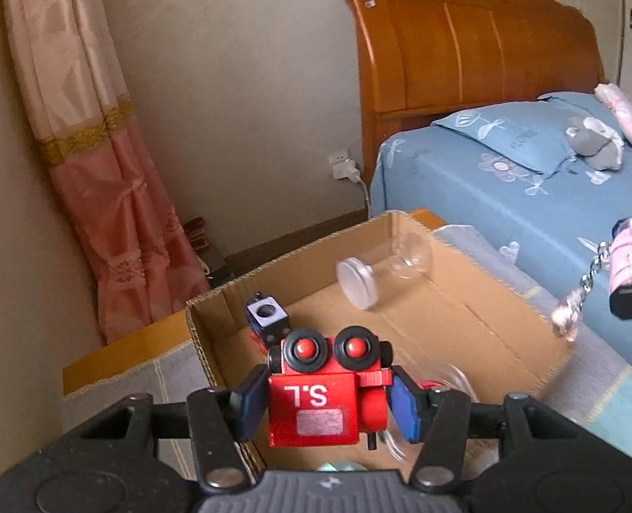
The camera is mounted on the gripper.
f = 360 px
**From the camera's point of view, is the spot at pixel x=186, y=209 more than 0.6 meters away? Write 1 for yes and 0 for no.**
1

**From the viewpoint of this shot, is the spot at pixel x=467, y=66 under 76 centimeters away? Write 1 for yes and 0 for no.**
0

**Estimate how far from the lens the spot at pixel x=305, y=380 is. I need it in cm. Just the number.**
12.8

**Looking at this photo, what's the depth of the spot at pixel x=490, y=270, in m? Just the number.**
0.409

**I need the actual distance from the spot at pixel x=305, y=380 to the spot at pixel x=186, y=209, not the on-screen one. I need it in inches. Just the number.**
42.9

